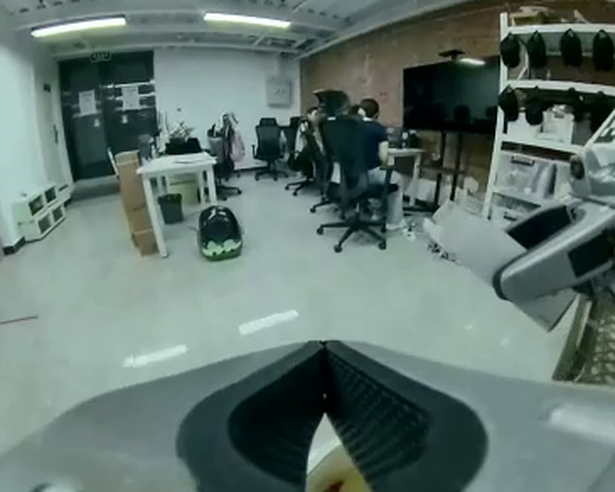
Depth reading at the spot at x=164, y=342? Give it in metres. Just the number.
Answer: 1.23
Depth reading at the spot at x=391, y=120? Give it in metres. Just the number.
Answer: 3.17
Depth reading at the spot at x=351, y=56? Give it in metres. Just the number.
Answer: 3.41
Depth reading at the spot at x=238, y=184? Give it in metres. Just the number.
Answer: 4.35
